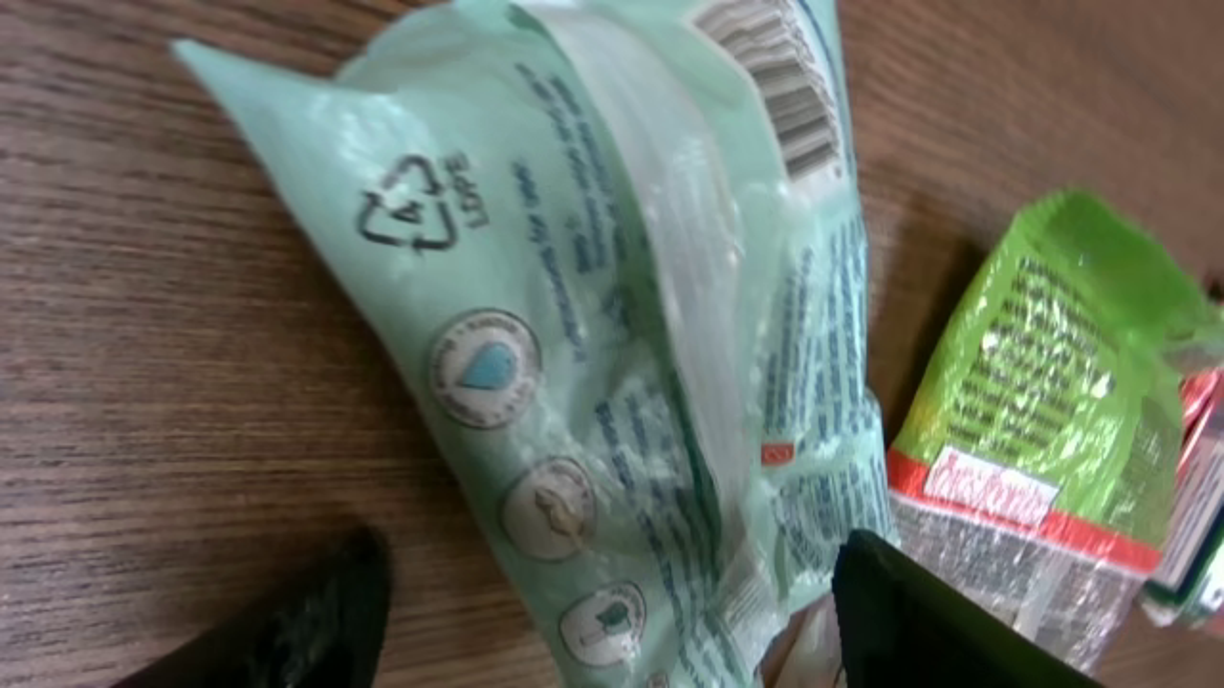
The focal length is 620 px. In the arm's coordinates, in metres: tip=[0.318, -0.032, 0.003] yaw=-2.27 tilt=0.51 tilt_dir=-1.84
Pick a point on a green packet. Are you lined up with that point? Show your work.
Green packet: pixel (563, 172)
Spot straight below the gripper: (606, 565)
Gap right in the picture ≈ -0.013 m
Gap up in the picture ≈ 0.058 m
Picture right, in the arm's axes = (cos(yaw), sin(yaw)) = (cos(-2.27), sin(-2.27)) = (-0.644, -0.765)
Picture up, in the arm's axes = (-sin(yaw), cos(yaw)) = (0.765, -0.644)
Move = gap right × picture right + gap up × picture up = -0.013 × (-0.644, -0.765) + 0.058 × (0.765, -0.644) = (0.053, -0.027) m
Target = tip + move = (0.318, -0.032) + (0.053, -0.027) = (0.371, -0.059) m
Length of the move = √(0.053² + (-0.027)²) = 0.059 m
Lined up (within 0.02 m)? 0.059 ≥ 0.02, so no
